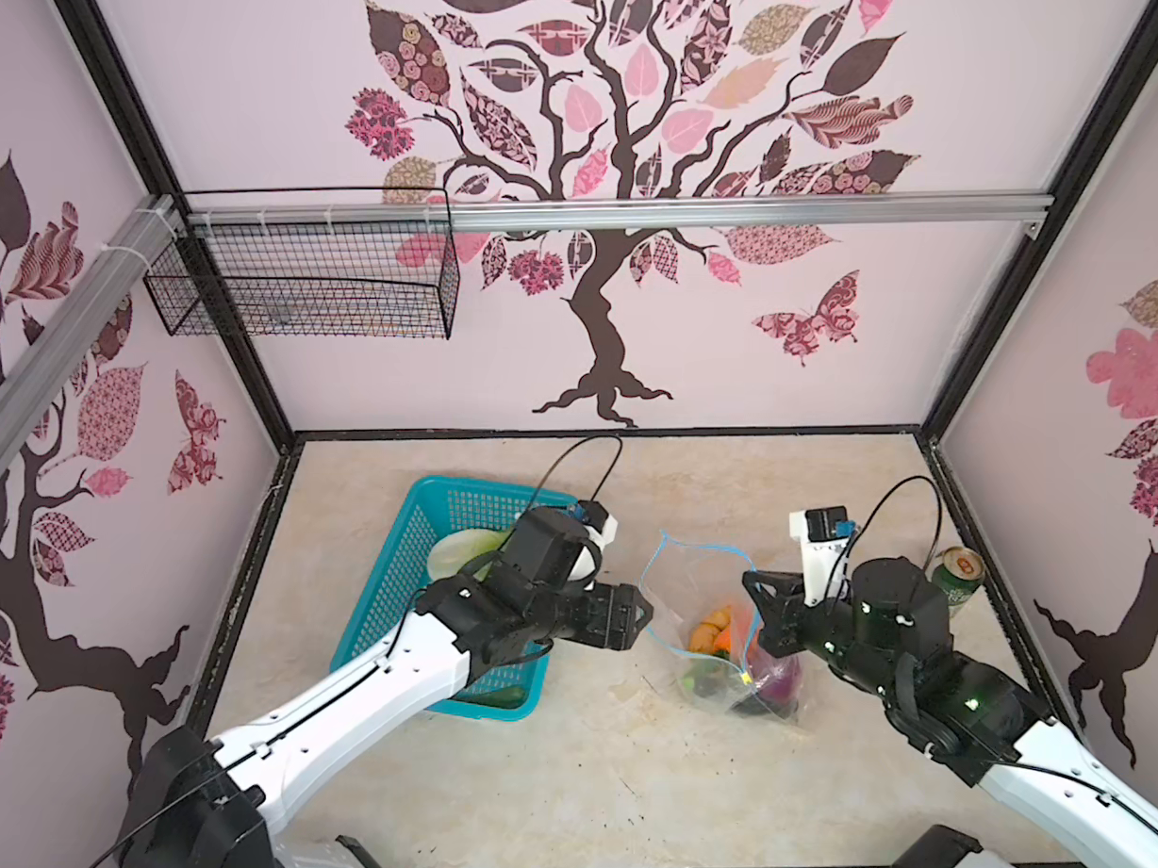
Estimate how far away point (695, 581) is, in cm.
84.6
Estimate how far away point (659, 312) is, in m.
1.106
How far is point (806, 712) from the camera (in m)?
0.885
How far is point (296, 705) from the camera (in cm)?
46.9
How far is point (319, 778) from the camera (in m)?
0.468
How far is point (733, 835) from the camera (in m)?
0.820
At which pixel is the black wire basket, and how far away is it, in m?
(243, 262), 0.965 m
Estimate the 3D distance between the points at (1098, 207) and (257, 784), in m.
1.141
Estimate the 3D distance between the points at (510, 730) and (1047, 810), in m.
0.601
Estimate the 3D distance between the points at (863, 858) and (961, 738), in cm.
39.3
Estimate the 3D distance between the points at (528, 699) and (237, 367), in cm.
73.6
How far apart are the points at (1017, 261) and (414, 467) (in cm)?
99.8
